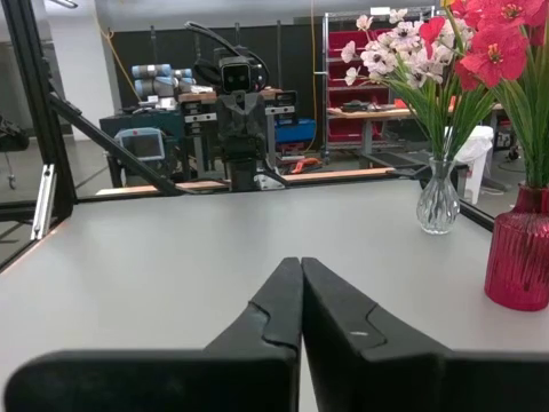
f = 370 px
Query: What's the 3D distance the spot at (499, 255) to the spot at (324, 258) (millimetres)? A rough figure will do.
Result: 206
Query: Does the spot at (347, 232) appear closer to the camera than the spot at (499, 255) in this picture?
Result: no
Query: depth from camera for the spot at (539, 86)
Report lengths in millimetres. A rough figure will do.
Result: 301
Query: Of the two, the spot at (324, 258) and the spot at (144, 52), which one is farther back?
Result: spot at (144, 52)
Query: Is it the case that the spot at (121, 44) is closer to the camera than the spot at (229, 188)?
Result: no
